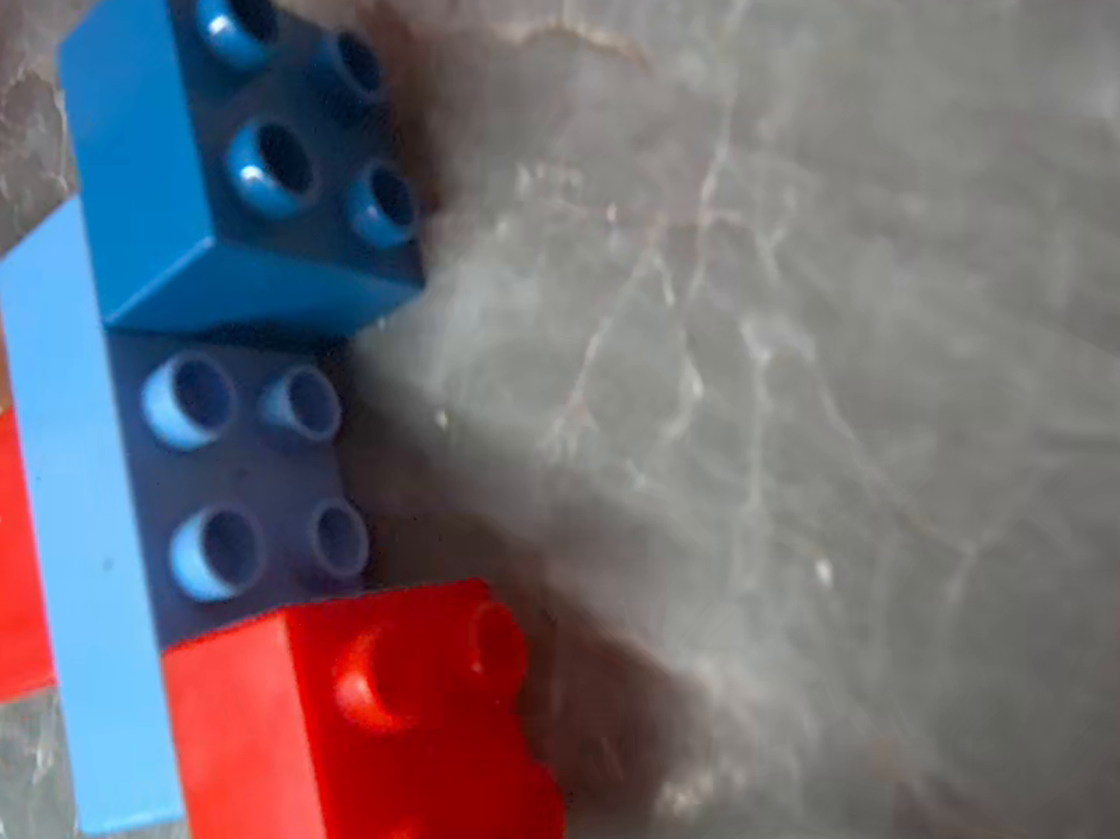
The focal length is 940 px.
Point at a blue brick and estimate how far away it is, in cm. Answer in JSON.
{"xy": [242, 260], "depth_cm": 9.4}
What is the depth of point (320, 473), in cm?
11.4
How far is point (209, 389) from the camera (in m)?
0.103
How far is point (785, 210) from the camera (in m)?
0.088
